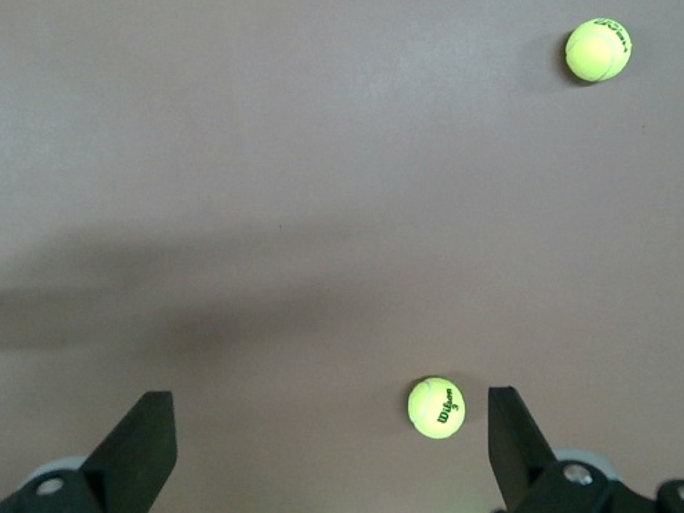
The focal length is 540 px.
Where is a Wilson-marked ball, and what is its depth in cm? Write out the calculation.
Position in the image: (436, 408)
Edge pixels: (436, 377), (436, 439)
Span in the image = 439 − 377 = 62 px
Physical span ≈ 7.0 cm
Distance = focal length × physical span / span in the image = 540 × 7.0 / 62 = 61.0 cm
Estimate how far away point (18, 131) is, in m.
0.630
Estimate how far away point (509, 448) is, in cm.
12.6
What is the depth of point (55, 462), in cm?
68.9
